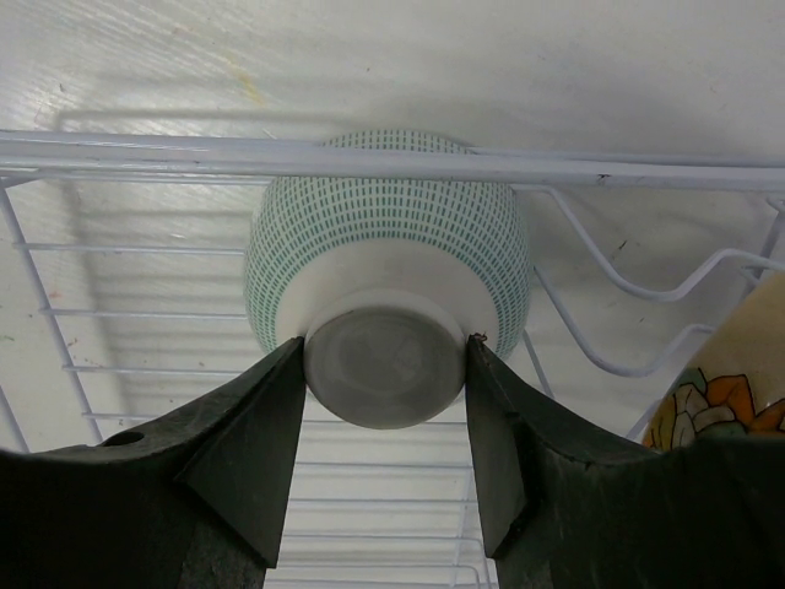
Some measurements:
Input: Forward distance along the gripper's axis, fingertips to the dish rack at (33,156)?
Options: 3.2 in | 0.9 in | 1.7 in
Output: 3.2 in
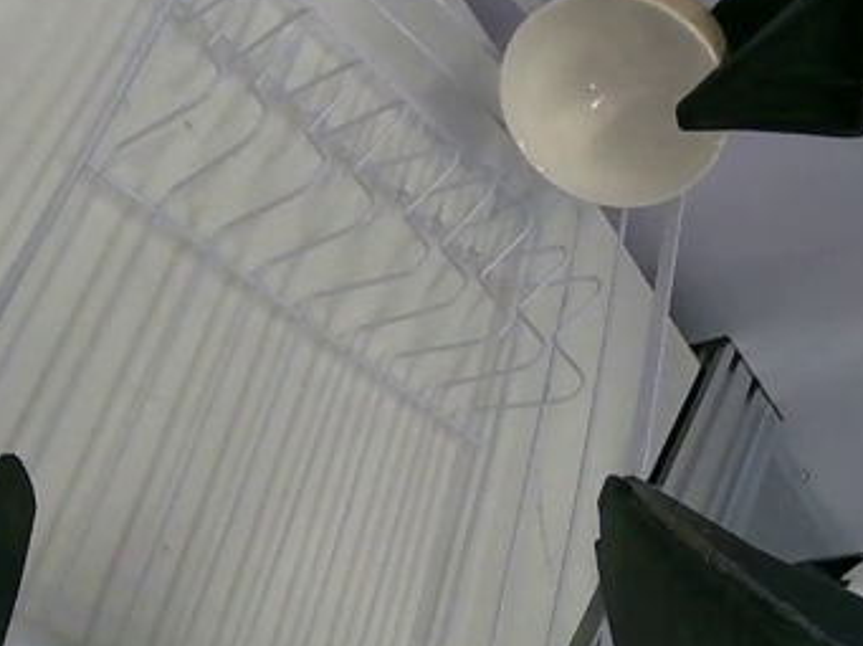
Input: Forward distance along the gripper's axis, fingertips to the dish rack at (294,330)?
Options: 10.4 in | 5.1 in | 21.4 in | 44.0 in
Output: 10.4 in
